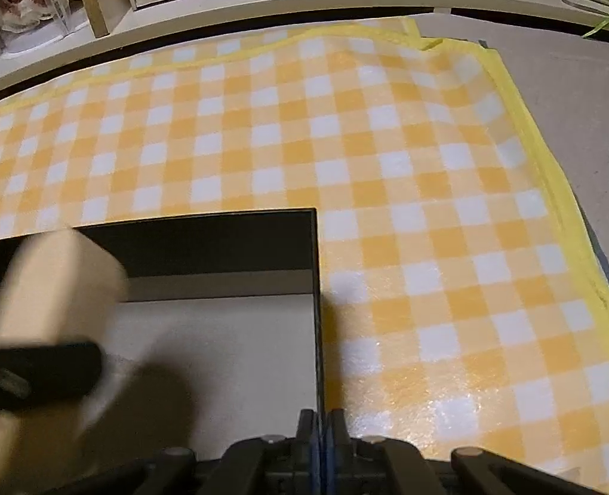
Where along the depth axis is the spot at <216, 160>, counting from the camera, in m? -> 0.290 m
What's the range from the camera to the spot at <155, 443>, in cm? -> 18.7 cm
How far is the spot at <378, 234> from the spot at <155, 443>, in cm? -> 16.2 cm
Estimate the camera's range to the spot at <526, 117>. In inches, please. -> 10.2 in
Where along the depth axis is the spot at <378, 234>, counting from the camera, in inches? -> 9.8 in
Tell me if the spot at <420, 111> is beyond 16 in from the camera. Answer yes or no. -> No
